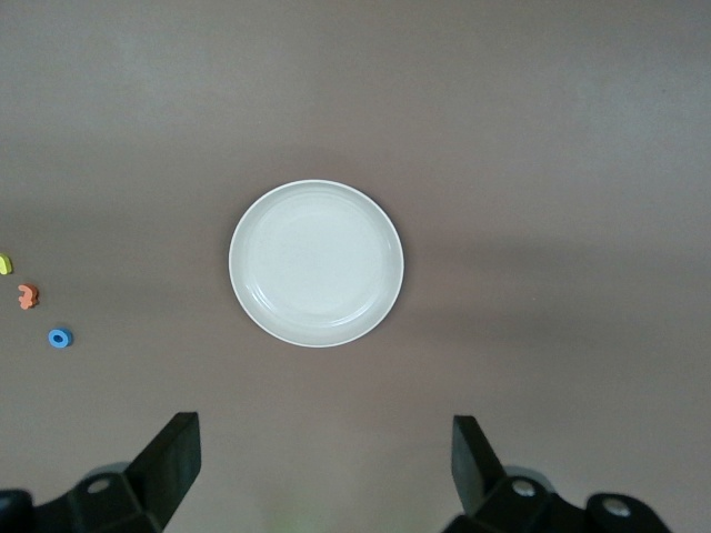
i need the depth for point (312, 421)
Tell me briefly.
The z-distance from the camera to point (312, 421) is 57.5 centimetres.

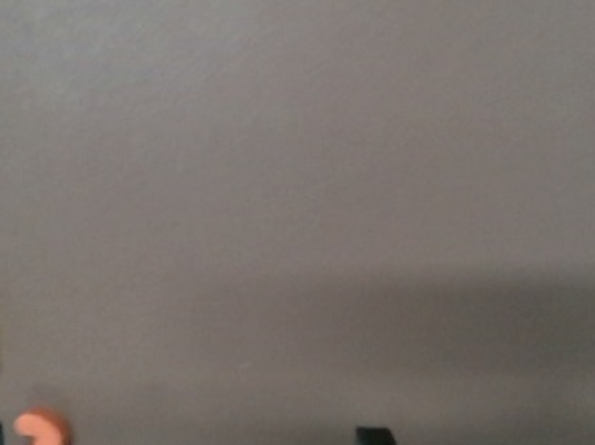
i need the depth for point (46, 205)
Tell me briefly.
The z-distance from the camera to point (46, 205) is 25.3 centimetres.

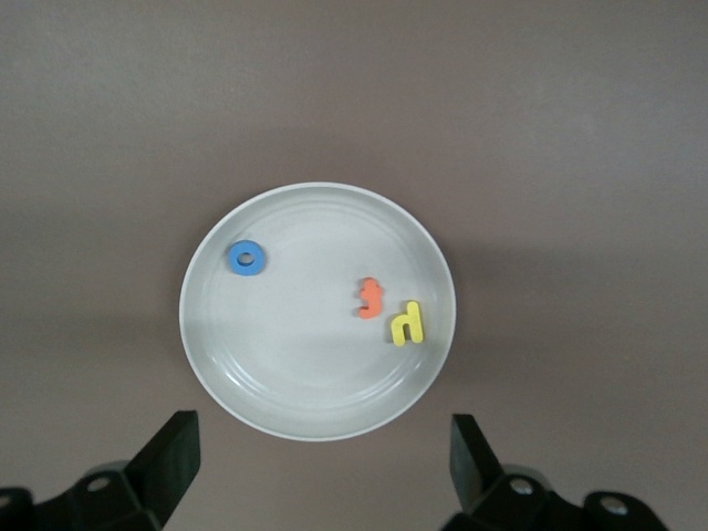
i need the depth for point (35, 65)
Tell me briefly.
The z-distance from the camera to point (35, 65) is 27.8 centimetres.

